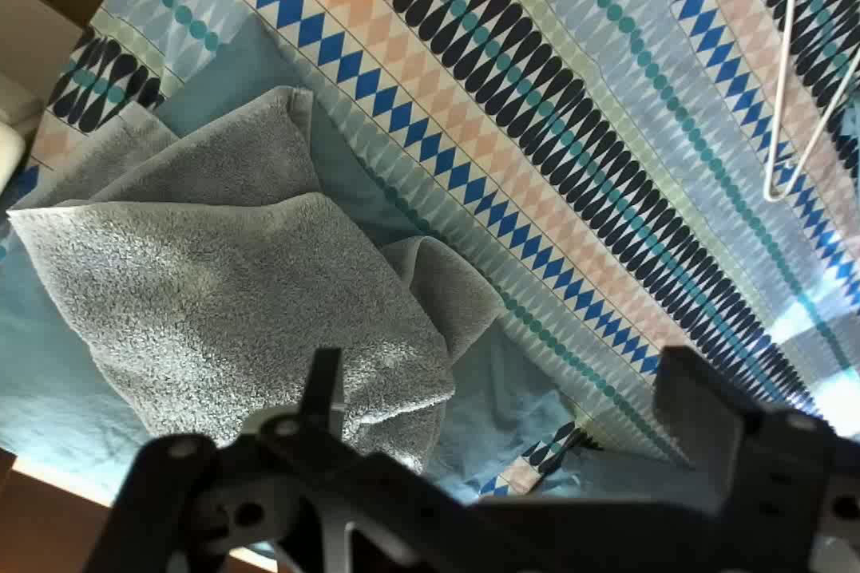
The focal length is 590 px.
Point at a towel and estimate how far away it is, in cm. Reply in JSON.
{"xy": [213, 274], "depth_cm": 46.9}
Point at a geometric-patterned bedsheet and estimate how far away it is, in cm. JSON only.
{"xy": [553, 124], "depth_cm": 67.5}
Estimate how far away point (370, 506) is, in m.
0.086
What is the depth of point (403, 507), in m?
0.086
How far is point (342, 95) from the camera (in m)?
0.601
